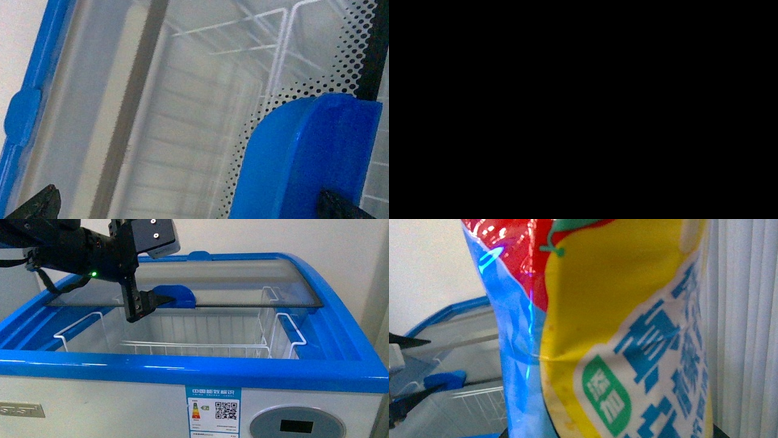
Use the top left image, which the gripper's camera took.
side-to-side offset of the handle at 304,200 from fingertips 0.035 m right.
